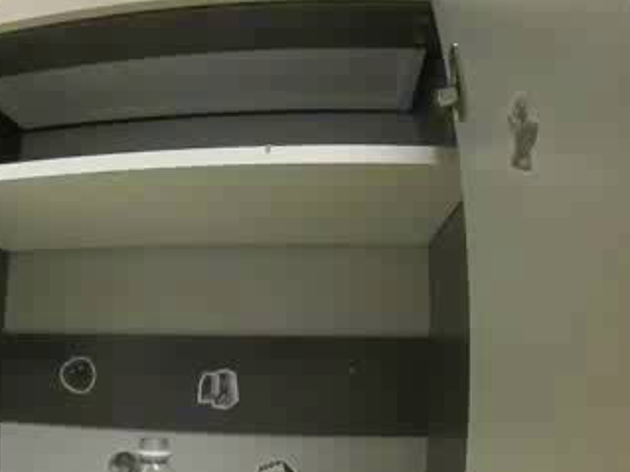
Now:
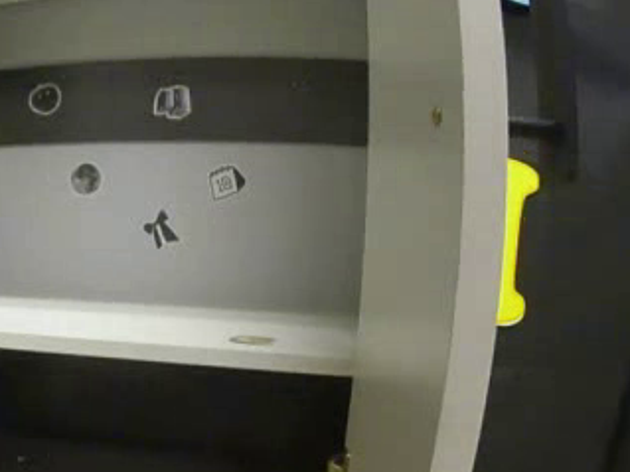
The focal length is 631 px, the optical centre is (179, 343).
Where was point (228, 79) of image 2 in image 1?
[279, 364]
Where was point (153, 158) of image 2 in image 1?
[196, 449]
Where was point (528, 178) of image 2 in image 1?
hidden
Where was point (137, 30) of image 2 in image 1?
[180, 297]
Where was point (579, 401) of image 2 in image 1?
out of view
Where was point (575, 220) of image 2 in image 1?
hidden
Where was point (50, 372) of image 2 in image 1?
out of view
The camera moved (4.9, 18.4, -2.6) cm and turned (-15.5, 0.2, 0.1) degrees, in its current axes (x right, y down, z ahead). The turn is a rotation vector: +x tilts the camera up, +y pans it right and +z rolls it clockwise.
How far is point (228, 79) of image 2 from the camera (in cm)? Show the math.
In image 1: (279, 364)
Lens distortion: too large to triangulate
Depth by eye ≈ 65.5 cm
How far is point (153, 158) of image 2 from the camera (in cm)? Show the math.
In image 1: (196, 449)
Lens distortion: too large to triangulate
Depth by eye ≈ 69.1 cm
